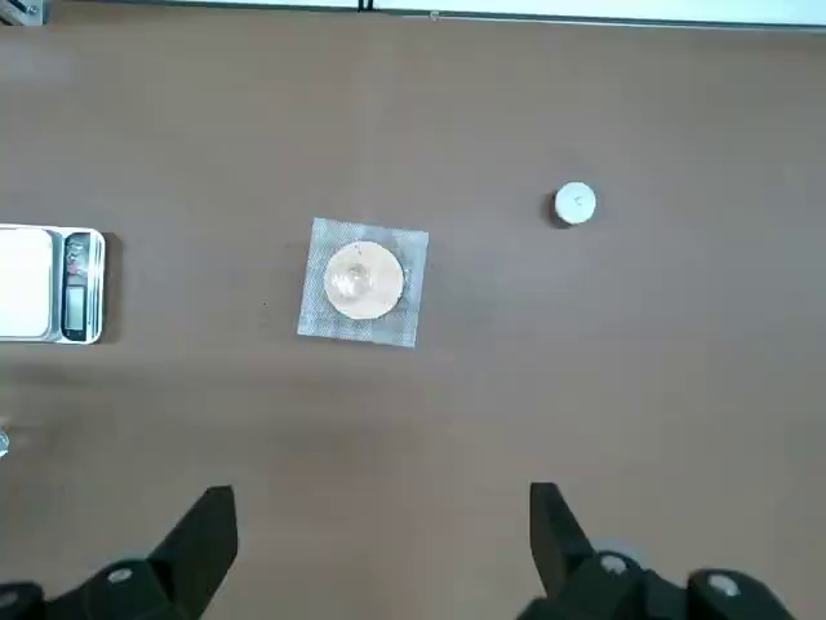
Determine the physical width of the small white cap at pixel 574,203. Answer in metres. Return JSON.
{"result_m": 0.051}
